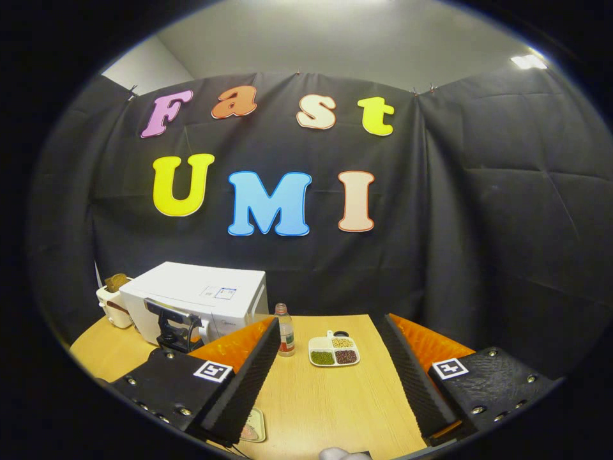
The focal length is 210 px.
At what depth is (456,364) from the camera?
5.4 cm

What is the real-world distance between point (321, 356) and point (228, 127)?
1.088m

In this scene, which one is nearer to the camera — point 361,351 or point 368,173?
point 361,351

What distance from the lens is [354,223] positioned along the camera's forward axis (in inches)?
33.78

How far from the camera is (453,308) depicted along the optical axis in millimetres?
634

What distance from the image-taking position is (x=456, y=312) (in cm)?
62.0

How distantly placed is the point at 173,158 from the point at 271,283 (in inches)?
31.67

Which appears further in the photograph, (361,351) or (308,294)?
(308,294)

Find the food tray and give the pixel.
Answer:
(255, 425)

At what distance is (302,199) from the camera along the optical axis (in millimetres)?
844

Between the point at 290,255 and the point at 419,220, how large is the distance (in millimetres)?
615

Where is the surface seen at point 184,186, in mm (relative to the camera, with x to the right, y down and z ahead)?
(-551, -221, 788)

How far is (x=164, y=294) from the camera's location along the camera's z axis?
1.314ft

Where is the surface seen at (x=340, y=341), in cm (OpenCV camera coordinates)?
(9.7, 40.2, 55.9)

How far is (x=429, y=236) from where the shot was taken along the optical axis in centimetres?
80.9

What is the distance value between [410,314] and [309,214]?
0.756m

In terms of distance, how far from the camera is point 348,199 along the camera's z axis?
2.806ft
